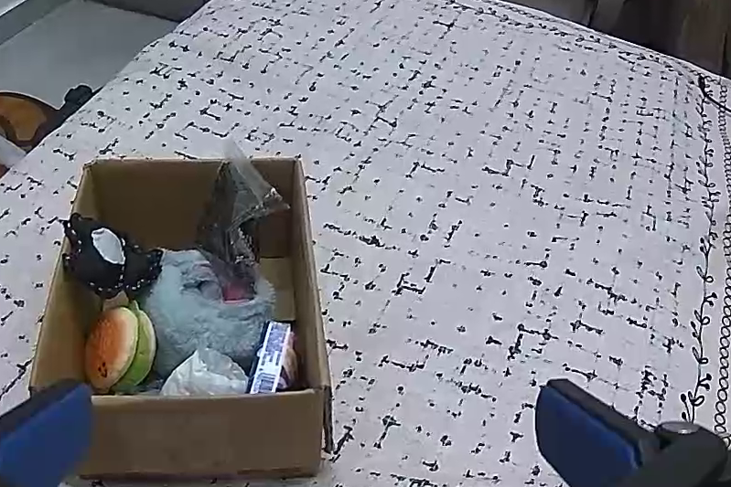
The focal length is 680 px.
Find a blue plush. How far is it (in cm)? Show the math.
Pixel: (188, 312)
Opposite edges: (149, 316), (275, 300)
Apparent span = √((275 − 149)² + (316 − 300)²) = 127 px
True span ≈ 7.7 cm
Depth = focal length × true span / apparent span = 680 × 7.7 / 127 = 41.2 cm
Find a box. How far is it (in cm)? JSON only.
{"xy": [147, 196], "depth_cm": 47.3}
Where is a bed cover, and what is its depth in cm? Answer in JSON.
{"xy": [533, 196], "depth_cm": 57.5}
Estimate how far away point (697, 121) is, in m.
0.707
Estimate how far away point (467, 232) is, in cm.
54.2
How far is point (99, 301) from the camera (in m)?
0.446
